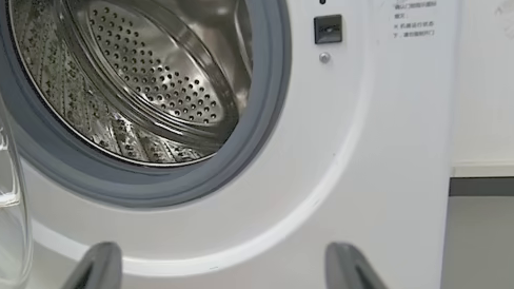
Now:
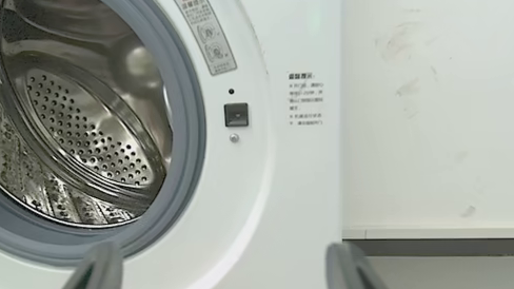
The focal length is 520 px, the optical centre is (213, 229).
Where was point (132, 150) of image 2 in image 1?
[200, 85]
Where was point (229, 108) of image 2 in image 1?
[319, 21]
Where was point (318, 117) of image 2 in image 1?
[429, 26]
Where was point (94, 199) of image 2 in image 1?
[161, 139]
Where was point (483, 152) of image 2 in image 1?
out of view
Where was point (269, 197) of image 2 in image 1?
[364, 125]
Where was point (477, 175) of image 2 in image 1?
out of view
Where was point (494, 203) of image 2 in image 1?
out of view
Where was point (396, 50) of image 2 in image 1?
out of view
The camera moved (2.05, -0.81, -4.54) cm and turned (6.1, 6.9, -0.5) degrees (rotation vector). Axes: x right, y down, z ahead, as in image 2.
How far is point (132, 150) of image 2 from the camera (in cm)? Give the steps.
Same point in image 1: (200, 85)
Lens distortion: small
Without the rotation = (200, 85) rotated by (-6.1, -6.9, 0.5) degrees = (139, 142)
Disparity in y = 142 - 150 = -8 px, too small to triangulate
Depth ≈ 92.8 cm
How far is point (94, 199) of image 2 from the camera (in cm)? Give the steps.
Same point in image 1: (161, 139)
Lens distortion: small
Without the rotation = (161, 139) rotated by (-6.1, -6.9, 0.5) degrees = (98, 193)
Disparity in y = 193 - 199 = -6 px, too small to triangulate
Depth ≈ 95.2 cm
